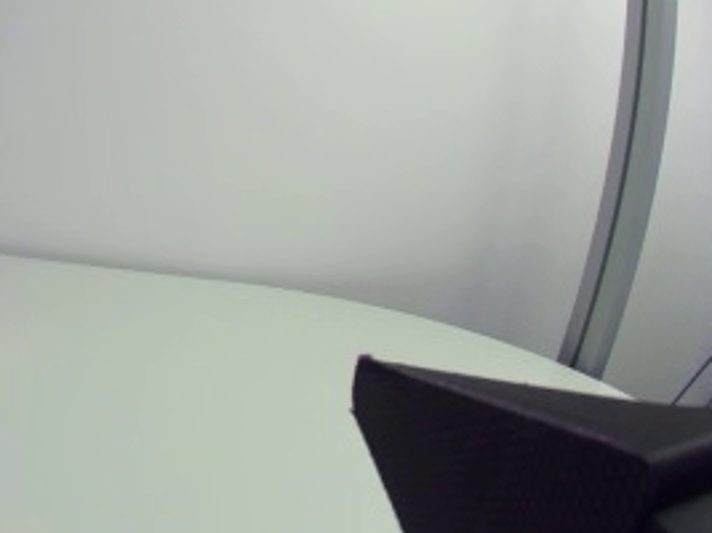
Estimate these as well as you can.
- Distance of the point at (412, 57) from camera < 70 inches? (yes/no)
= Yes.
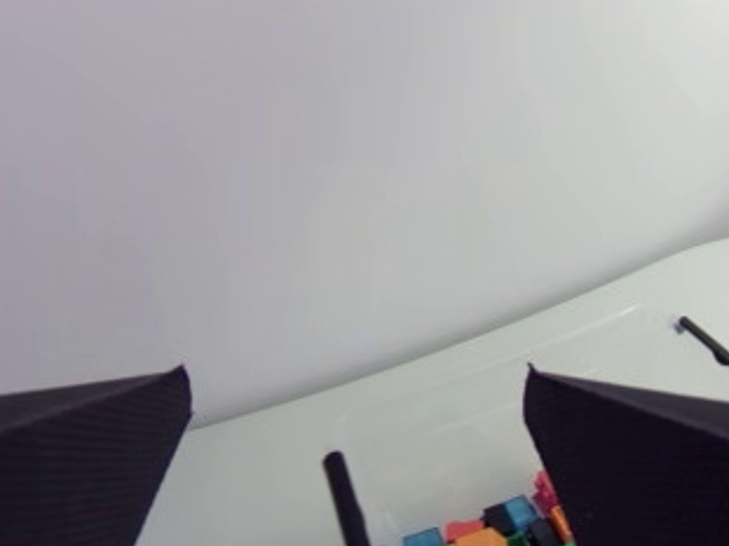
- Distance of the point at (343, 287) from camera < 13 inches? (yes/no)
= No.
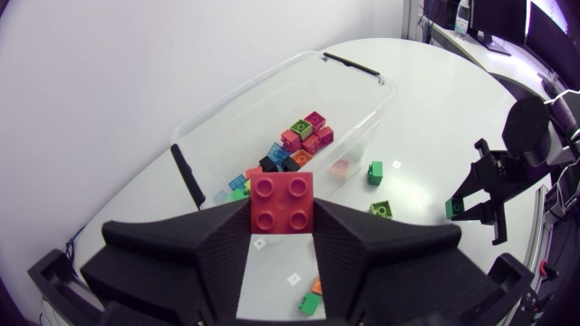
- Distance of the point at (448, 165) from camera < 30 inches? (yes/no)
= Yes.
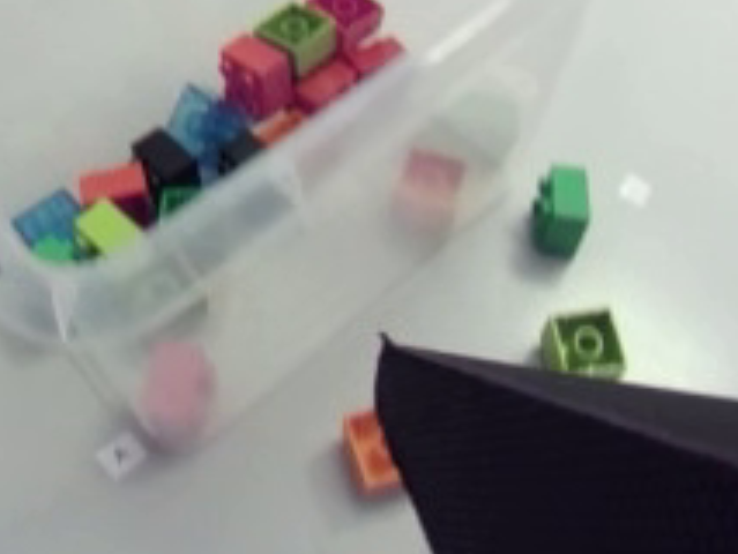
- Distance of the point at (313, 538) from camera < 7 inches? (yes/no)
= No.
